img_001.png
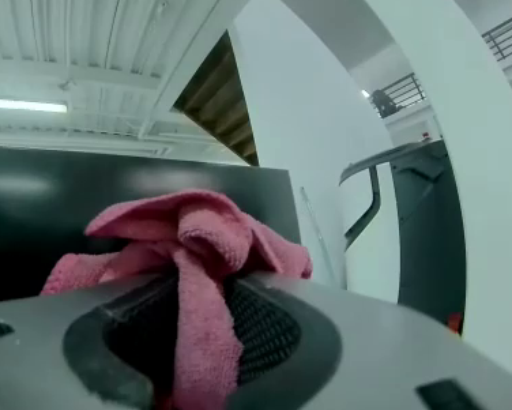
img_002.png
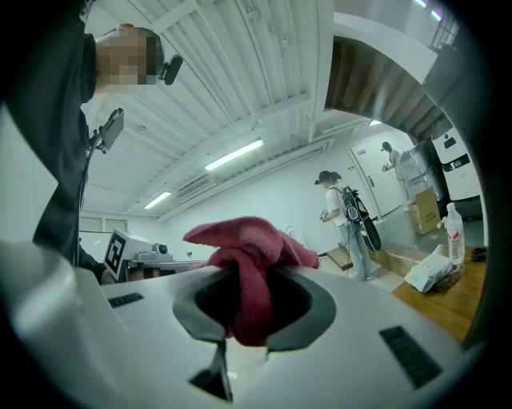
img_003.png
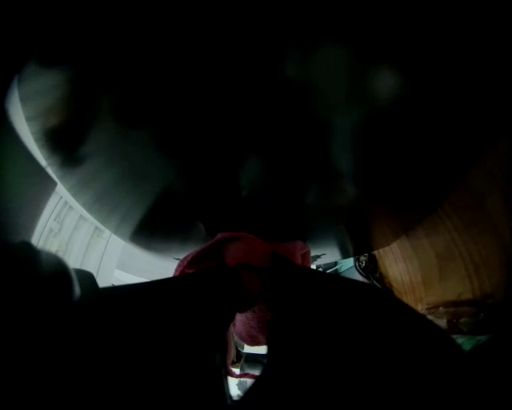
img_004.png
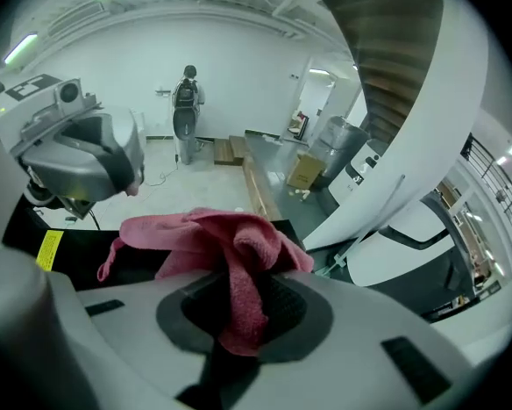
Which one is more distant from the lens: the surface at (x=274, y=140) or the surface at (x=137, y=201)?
The surface at (x=274, y=140).
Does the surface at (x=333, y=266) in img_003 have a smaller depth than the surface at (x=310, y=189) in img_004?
Yes.
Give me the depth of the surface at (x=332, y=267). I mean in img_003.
Approx. 0.93 m.
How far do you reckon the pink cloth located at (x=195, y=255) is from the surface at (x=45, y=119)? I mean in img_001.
Approx. 3.70 m.
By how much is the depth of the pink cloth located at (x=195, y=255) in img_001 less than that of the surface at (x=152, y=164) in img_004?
1.83 m.
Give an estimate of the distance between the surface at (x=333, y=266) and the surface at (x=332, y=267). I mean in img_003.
Approx. 0.02 m.
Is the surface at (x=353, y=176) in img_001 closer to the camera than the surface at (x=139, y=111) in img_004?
Yes.
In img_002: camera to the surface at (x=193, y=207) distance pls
Approx. 3.74 m.
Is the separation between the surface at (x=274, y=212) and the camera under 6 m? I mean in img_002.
Yes.
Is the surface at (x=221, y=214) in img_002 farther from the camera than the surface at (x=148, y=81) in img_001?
Yes.
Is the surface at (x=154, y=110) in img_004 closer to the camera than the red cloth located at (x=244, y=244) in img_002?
No.
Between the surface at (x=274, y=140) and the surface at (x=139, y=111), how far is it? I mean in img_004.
Approx. 3.19 m.
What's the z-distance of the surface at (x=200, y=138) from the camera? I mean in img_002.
Approx. 1.90 m.
